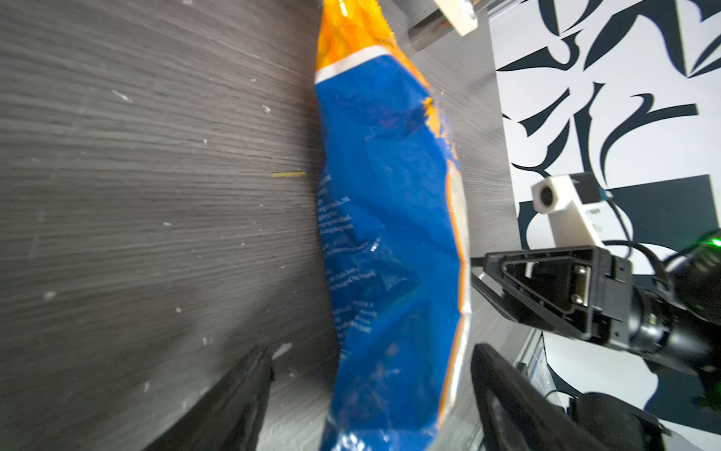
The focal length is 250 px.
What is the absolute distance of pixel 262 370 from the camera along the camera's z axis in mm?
88

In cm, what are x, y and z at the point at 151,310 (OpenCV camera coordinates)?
(-8.4, 3.4, 9.7)

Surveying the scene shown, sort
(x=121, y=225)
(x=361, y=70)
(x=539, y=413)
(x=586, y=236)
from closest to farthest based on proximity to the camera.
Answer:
1. (x=539, y=413)
2. (x=121, y=225)
3. (x=361, y=70)
4. (x=586, y=236)

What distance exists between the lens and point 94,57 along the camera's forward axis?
0.093 metres

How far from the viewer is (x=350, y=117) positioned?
0.413 ft

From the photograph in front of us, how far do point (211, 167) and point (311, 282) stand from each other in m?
0.080

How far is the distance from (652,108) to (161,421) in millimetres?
794

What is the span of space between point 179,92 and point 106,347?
0.098 meters

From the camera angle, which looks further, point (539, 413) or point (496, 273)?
point (496, 273)

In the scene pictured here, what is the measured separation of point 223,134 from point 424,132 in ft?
0.322

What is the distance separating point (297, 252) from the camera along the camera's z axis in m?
0.149

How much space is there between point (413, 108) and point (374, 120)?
0.019 meters

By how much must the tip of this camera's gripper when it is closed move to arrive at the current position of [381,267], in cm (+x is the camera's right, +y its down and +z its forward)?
(0.7, -2.7, 2.8)

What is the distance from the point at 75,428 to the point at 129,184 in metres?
0.077

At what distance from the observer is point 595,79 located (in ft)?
1.789

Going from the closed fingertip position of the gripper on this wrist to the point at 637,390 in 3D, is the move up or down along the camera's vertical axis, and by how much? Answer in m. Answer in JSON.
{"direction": "down", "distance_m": 0.286}

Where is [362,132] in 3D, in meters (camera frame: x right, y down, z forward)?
(-0.002, -0.039, 0.124)

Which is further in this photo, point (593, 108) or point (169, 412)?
point (593, 108)

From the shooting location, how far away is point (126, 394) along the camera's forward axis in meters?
0.090

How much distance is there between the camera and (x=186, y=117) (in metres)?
0.113

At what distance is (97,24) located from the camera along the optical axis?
95 mm

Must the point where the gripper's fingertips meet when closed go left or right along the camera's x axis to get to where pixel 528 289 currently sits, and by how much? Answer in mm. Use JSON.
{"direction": "right", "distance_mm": 125}

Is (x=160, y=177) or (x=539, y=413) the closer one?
(x=539, y=413)

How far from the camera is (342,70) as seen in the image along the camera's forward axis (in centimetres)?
12.3

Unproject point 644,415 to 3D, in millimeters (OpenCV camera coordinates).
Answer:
(316, 212, 286)

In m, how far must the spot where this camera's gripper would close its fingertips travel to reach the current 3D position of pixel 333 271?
0.062

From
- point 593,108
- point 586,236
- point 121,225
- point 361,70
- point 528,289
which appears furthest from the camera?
point 593,108
